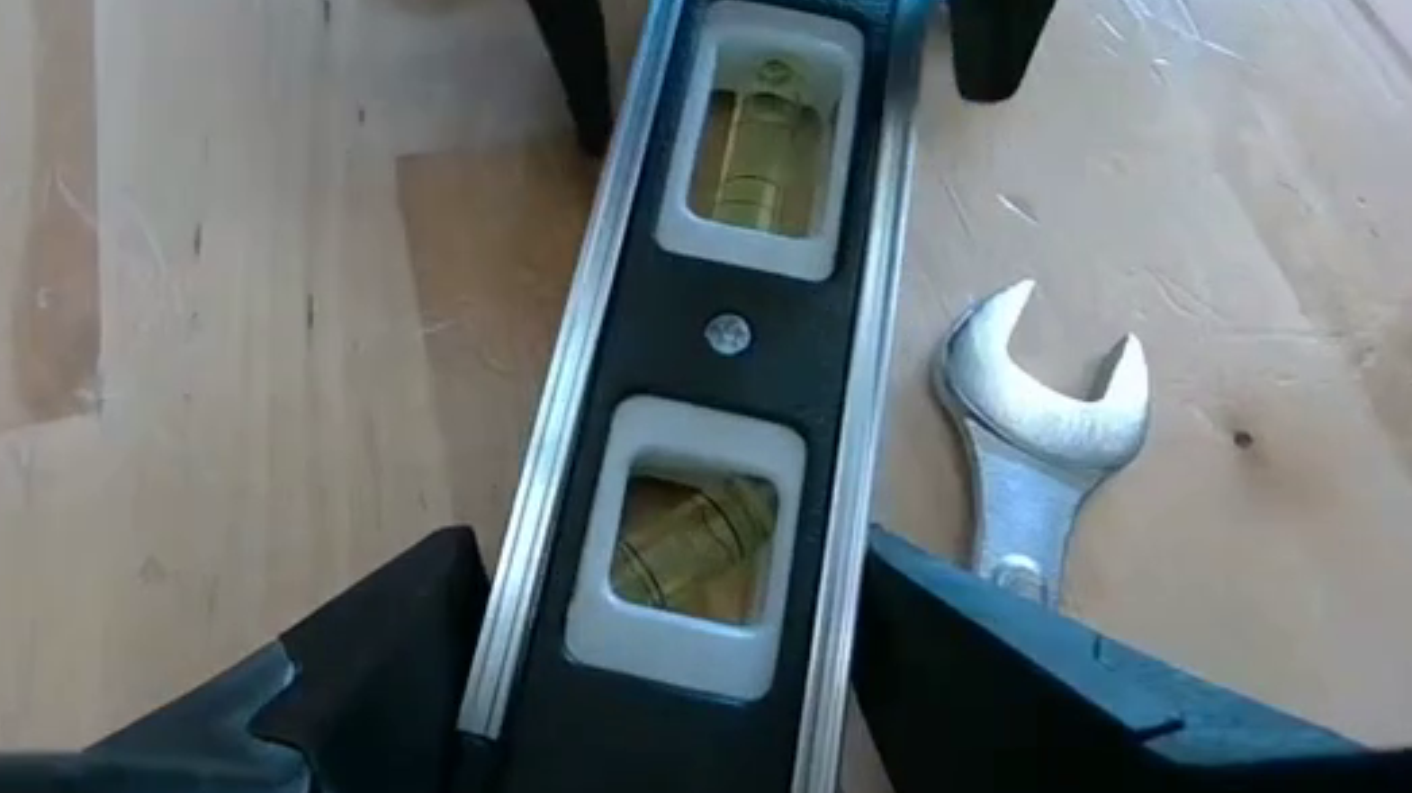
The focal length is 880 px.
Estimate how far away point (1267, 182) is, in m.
0.131
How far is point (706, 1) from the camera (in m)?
0.120
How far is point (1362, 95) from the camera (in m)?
0.138
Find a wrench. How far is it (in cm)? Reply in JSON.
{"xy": [1051, 441], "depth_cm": 11.2}
